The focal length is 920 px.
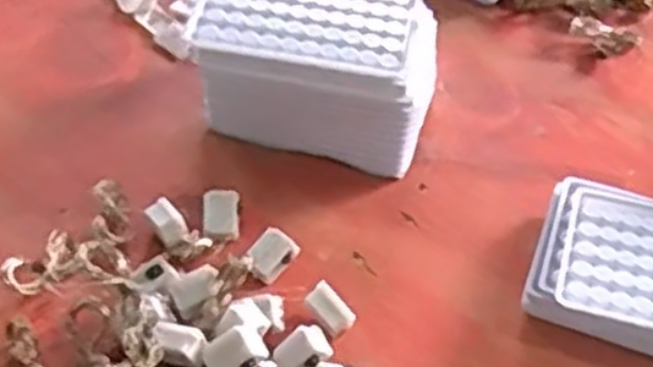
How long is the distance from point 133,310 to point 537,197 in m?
0.26

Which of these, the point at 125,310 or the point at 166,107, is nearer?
the point at 125,310

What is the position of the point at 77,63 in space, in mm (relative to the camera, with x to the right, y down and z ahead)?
(-157, -76, 619)

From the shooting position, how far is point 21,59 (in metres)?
0.62

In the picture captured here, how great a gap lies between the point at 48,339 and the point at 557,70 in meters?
0.40

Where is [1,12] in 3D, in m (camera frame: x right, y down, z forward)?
(-0.214, -0.113, 0.656)

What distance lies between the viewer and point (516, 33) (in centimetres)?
69.7

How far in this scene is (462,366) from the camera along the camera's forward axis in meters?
0.48

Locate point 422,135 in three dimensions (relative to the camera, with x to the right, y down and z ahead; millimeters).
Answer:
(63, -32, 602)

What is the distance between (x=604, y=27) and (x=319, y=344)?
366mm

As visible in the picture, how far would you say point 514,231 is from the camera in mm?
553

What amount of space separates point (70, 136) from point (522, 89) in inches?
11.98

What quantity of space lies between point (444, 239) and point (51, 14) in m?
0.31

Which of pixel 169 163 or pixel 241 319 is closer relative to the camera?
pixel 241 319

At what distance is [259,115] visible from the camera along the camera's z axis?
56.6 cm

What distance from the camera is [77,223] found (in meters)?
0.54

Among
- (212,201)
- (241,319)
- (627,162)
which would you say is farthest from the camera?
(627,162)

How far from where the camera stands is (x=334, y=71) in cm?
53.9

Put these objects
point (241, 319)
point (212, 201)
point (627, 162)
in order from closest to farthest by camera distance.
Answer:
point (241, 319) < point (212, 201) < point (627, 162)

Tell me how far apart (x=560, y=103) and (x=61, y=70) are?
332 millimetres

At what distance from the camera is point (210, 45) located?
54.1 centimetres

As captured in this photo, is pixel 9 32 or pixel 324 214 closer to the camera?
pixel 324 214

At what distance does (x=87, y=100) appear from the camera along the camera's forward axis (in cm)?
60.1
